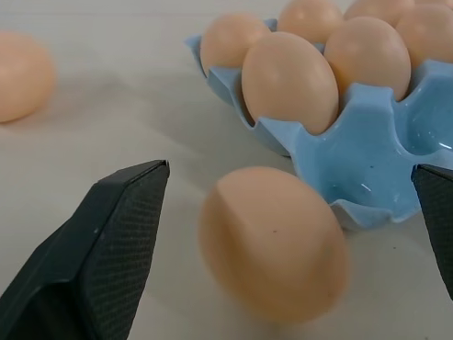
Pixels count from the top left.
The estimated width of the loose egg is 0.048 m.
